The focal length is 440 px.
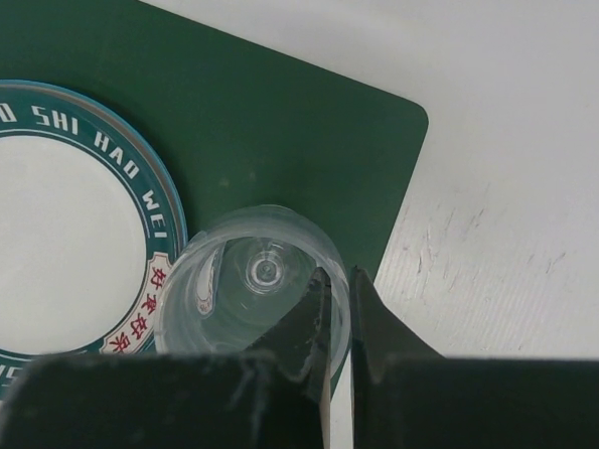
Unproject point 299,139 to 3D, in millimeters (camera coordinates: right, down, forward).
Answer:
(1, -60, 310)

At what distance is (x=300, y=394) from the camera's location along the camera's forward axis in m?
0.045

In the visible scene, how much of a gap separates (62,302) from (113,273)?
40 millimetres

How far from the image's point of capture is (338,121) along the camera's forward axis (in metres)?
0.308

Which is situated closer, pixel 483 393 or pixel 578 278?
pixel 483 393

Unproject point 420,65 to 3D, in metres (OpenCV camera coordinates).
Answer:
(0.087, -0.113, 0.303)

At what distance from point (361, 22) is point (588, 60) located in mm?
171

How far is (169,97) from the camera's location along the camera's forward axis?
31.0 cm

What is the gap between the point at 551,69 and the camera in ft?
0.984

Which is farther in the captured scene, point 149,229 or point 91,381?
point 149,229

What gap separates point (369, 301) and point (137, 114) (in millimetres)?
258

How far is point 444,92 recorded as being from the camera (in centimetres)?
30.4

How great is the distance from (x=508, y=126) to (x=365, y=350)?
0.284m

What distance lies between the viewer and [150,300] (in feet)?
0.994

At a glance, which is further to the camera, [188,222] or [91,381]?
[188,222]

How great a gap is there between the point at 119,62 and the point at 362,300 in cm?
27.1

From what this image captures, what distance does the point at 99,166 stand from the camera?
11.81 inches

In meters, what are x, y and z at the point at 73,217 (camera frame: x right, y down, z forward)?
(-0.150, -0.004, 0.308)

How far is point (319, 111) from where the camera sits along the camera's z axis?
0.308m

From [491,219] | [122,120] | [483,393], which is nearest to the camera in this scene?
[483,393]

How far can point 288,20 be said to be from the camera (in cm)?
30.3

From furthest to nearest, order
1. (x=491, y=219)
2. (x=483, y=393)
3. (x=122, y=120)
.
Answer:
1. (x=491, y=219)
2. (x=122, y=120)
3. (x=483, y=393)

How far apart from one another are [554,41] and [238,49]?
0.228m
